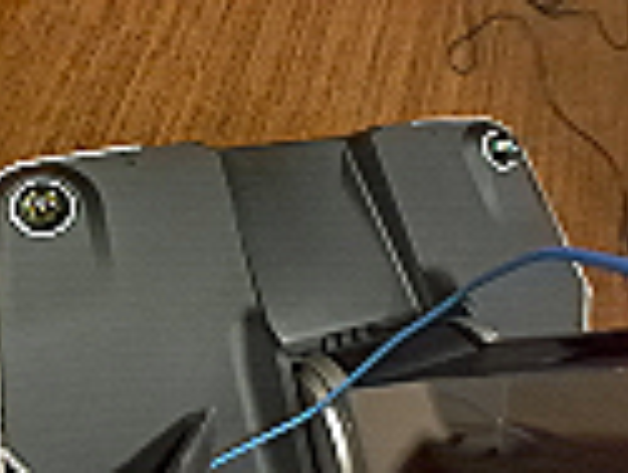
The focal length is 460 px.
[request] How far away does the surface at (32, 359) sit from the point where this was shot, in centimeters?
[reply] 35.6 centimeters.
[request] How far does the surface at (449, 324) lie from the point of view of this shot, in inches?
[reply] 16.6 inches.
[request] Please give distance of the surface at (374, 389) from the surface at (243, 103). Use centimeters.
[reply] 60.0 centimeters.
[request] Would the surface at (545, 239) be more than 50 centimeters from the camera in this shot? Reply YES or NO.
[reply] YES.
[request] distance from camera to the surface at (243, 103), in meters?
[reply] 0.785 meters.
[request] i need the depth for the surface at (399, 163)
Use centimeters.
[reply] 55.2 centimeters.
